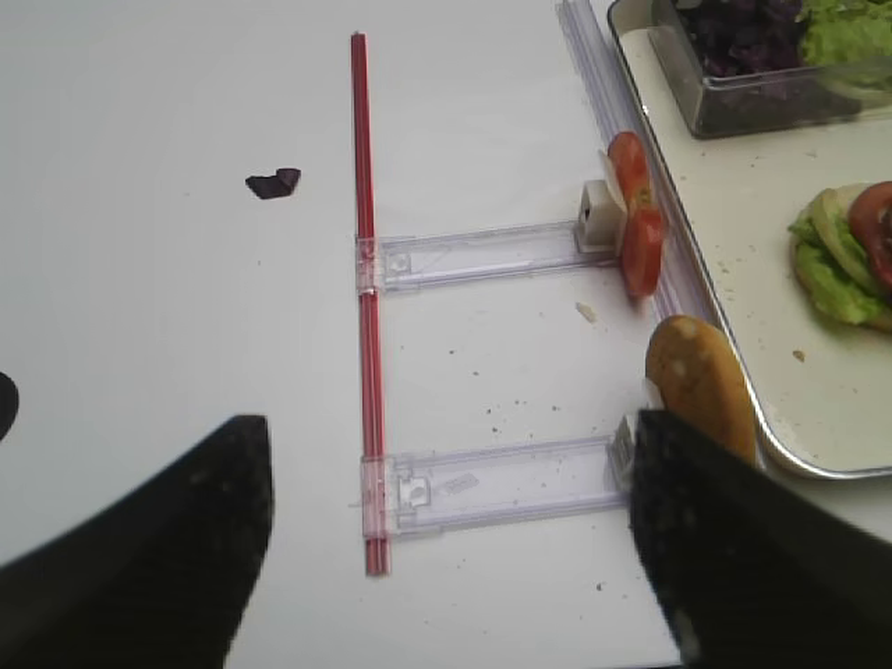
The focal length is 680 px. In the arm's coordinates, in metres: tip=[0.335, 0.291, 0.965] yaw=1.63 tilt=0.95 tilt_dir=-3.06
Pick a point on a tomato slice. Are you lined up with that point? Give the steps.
Tomato slice: at (871, 209)
Going straight down, the gripper lands at: (462, 633)
Offset right in the picture: about 0.222 m
Offset up in the picture: about 0.197 m
Picture right, in the arm's axes = (cos(yaw), sin(yaw)) = (cos(1.63), sin(1.63)) = (-0.059, 0.998)
Picture up, in the arm's axes = (-sin(yaw), cos(yaw)) = (-0.998, -0.059)
Move = offset right * picture right + offset up * picture up = 0.222 * (-0.059, 0.998) + 0.197 * (-0.998, -0.059) = (-0.210, 0.210) m
Target = tip + move = (0.335, 0.291) + (-0.210, 0.210) = (0.125, 0.501) m
Distance to move = sqrt((-0.210)^2 + 0.210^2) = 0.297 m
Lined up (within 0.02 m)? 0.297 >= 0.02, so no
